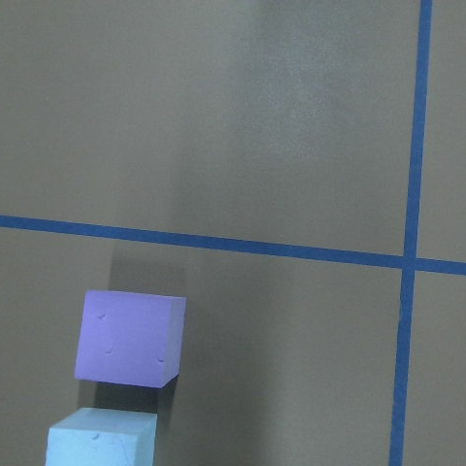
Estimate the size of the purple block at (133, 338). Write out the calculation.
Actual size ≈ 7.3 cm
Opposite edges: (81, 333), (180, 343)
Size in the image = √((180 − 81)² + (343 − 333)²) = 100 px
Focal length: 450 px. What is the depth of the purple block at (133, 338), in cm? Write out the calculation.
Depth = focal length × actual size ÷ size in the image = 450 × 7.3 ÷ 100 = 32.9 cm
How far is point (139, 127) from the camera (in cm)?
38.7
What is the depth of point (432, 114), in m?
0.372
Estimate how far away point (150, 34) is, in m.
0.398
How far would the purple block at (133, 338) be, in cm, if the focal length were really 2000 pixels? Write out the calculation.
Depth = focal length × actual size ÷ size in the image = 2000 × 7.3 ÷ 100 = 146.0 cm
